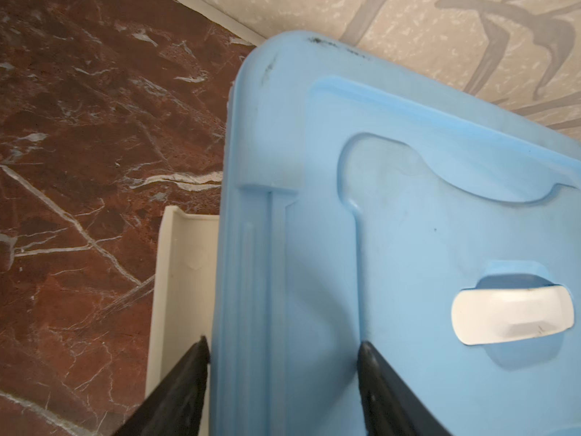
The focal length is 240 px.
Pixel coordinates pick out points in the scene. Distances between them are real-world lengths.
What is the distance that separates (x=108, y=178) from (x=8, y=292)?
0.108 m

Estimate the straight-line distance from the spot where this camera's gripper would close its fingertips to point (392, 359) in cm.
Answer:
4.7

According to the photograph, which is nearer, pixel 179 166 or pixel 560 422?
pixel 560 422

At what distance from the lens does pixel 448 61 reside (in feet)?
1.089

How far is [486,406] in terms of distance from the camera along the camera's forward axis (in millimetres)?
121

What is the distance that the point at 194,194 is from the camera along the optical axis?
25.0cm

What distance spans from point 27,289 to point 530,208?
0.370 meters

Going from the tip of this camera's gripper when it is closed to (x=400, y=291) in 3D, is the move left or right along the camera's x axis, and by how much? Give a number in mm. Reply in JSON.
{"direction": "right", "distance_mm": 53}

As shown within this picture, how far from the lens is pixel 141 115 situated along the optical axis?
24.1cm

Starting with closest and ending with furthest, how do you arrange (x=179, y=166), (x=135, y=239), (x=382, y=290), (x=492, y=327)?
(x=382, y=290) < (x=492, y=327) < (x=135, y=239) < (x=179, y=166)

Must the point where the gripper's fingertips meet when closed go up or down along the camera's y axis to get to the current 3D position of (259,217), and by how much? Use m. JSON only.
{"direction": "up", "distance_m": 0.051}

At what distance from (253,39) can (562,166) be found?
336mm

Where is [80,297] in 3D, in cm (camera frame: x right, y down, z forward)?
(-17.7, 6.2, 19.8)

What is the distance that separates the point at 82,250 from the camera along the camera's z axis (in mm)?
204

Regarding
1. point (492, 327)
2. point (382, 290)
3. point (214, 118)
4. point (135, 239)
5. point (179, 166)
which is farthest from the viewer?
point (214, 118)

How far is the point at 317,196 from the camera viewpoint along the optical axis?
99 mm

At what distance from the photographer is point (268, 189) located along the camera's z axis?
88mm

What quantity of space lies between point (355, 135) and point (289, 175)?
43 mm

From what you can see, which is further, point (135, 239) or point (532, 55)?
point (532, 55)

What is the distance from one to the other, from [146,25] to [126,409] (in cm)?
35.0

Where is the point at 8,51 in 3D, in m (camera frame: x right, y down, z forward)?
(-0.248, -0.137, 0.204)

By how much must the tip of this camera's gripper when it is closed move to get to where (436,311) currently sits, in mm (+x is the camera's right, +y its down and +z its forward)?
(72, -10, 23)

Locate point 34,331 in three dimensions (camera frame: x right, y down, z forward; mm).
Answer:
(-200, 83, 183)

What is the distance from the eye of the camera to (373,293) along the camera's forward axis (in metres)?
0.103

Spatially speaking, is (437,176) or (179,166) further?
(179,166)

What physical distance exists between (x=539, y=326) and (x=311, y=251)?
0.505 feet

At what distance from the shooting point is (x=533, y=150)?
175mm
